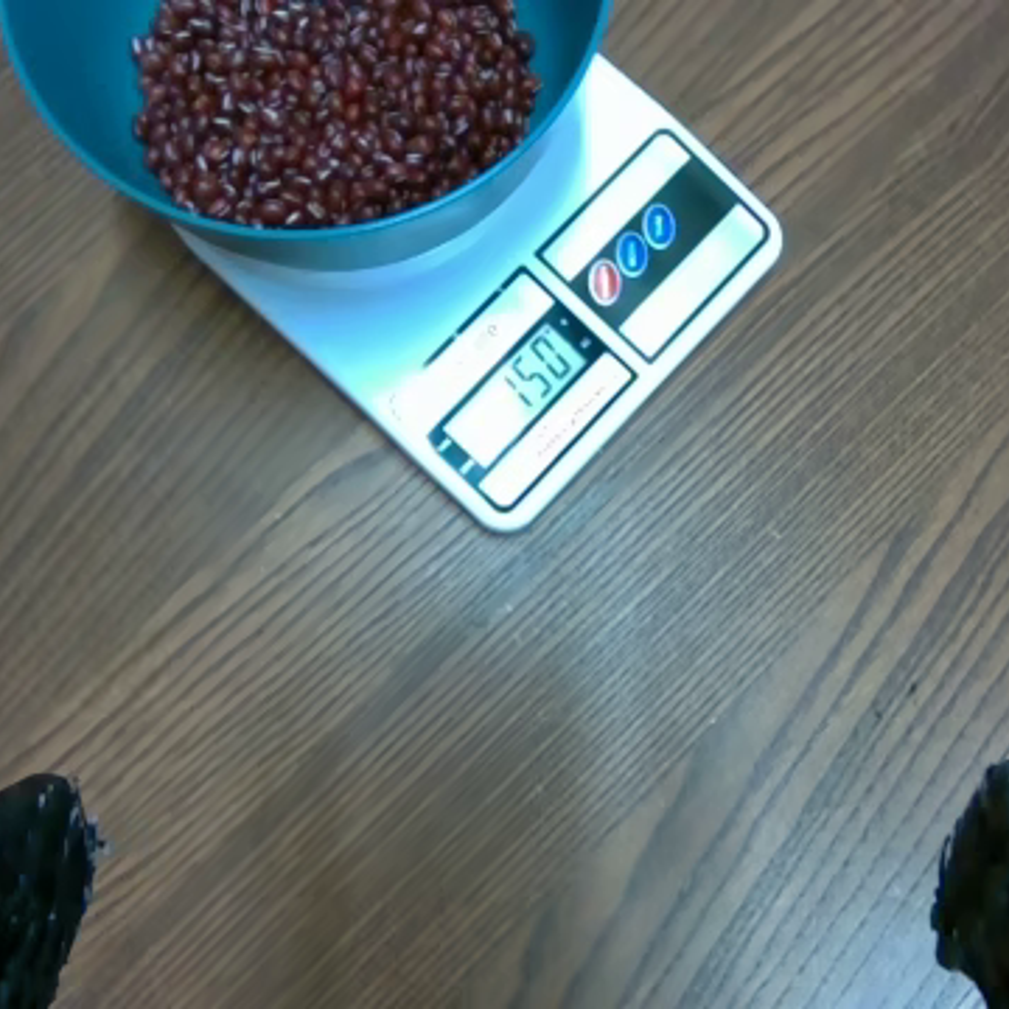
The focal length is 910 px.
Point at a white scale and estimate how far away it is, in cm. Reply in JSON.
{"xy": [503, 340], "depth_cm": 31.3}
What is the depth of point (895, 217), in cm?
34.4
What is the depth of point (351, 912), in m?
0.303
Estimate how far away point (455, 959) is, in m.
0.302
